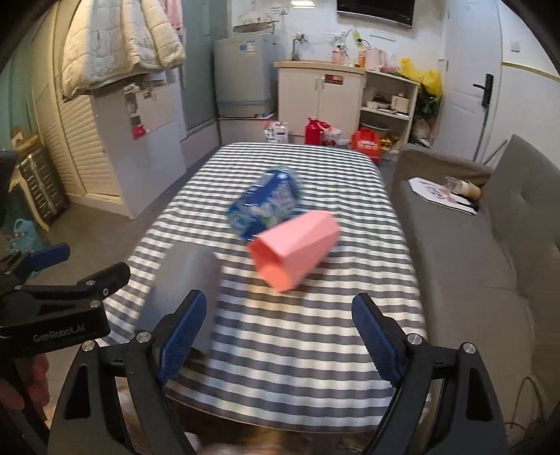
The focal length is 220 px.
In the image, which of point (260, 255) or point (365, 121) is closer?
point (260, 255)

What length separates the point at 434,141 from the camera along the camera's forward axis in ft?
5.098

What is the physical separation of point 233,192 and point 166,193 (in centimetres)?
121.4

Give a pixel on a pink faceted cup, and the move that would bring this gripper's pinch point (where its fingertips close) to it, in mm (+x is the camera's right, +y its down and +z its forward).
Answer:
(294, 250), offset (12, -22, 73)

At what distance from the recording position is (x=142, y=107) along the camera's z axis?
0.933 metres

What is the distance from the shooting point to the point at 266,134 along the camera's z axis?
174.0cm

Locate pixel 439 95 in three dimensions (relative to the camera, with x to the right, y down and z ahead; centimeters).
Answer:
(142.6, -124.5, 122.2)

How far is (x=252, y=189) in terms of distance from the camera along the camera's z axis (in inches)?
10.50

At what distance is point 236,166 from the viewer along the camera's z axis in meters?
0.453

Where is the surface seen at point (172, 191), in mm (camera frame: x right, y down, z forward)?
(-750, -303, 1350)

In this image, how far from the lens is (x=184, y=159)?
4.991 ft

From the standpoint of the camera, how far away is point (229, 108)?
66.93 inches

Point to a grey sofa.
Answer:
(490,252)

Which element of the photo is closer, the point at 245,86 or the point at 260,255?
the point at 260,255

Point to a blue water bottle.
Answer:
[264,207]

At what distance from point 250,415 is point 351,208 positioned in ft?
1.053

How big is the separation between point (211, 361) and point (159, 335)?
0.439ft

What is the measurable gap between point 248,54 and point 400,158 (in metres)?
1.454

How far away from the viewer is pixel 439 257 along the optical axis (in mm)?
529

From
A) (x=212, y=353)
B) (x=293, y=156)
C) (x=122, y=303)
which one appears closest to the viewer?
(x=212, y=353)
